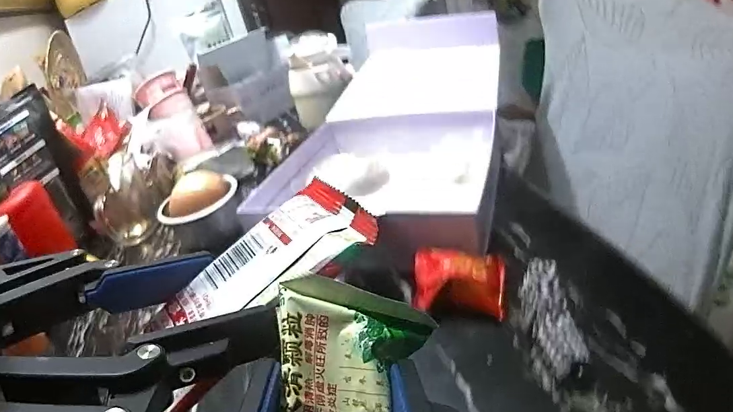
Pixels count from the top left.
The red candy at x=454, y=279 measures 4.1cm across.
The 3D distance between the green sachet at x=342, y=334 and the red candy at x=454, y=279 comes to 17.9cm.
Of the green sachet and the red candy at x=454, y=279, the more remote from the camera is the red candy.
